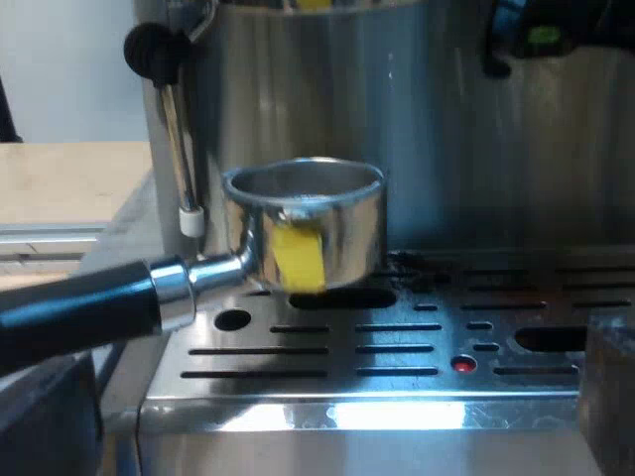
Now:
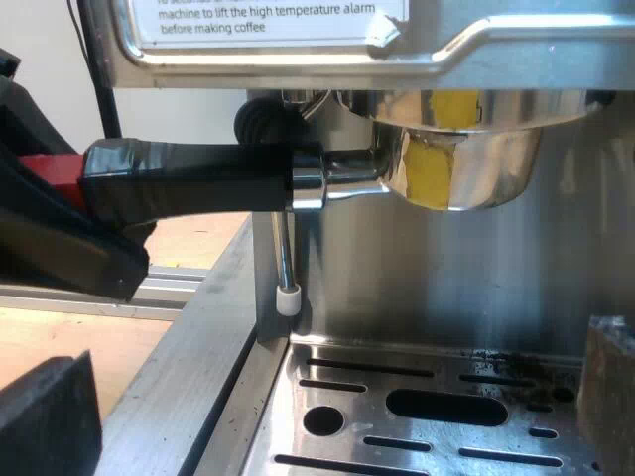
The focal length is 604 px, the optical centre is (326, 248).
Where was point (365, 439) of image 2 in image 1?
[271, 329]
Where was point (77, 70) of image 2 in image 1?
out of view
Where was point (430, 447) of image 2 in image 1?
[328, 329]
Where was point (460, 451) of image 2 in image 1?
[355, 328]
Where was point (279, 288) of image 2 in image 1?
[181, 210]
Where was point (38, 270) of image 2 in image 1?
moved
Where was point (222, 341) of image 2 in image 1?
hidden
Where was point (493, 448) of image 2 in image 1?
[384, 323]
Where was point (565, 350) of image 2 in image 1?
[443, 245]
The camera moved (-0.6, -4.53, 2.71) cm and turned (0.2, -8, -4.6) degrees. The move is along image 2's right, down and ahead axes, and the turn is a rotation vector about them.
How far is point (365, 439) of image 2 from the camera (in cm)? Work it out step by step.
In image 1: (271, 329)
Lens distortion: small
With the camera's turn undone = (271, 329) rotated by (-0.2, 8, 4.6) degrees = (349, 330)
Parallax in y = 330 − 439 = -109 px
Pixels from centre = 330 − 248 = 82 px
Depth = (focal length × move down − pixels from centre × move ahead) ÷ parallax = (604 × (-4.53) − 82 × 2.71) ÷ (-109) = (-2736.12 − 222.22) ÷ (-109) = -2958.34 ÷ (-109) = 27.1 cm
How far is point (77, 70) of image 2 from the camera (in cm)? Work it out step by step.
In image 1: out of view, so can't triangulate
Estimated depth ≈ 101.6 cm
